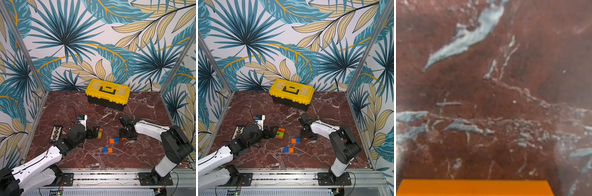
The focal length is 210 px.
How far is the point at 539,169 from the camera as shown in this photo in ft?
0.302

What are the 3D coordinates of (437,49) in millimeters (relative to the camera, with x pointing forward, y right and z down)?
(74, -21, -16)

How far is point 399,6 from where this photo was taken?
6.8 centimetres

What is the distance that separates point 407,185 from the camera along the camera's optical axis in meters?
0.084

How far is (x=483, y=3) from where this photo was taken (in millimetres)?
71

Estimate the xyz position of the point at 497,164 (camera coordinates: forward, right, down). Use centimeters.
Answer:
(9.0, 0.1, 2.7)

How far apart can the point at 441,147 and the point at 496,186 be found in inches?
1.09

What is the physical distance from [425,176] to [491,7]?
70 millimetres

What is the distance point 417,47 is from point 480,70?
2.4cm

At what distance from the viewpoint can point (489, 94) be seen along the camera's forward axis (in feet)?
0.264

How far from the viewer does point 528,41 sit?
0.251 feet

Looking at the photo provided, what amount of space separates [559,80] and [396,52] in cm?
6.2

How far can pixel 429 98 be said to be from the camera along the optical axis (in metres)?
0.078

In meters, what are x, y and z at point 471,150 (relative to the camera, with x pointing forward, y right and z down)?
(0.086, -0.010, 0.020)

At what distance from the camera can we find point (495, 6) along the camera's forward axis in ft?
0.236

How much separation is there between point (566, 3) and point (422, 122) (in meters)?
0.067

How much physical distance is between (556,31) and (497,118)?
3.7cm

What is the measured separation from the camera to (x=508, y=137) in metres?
0.086
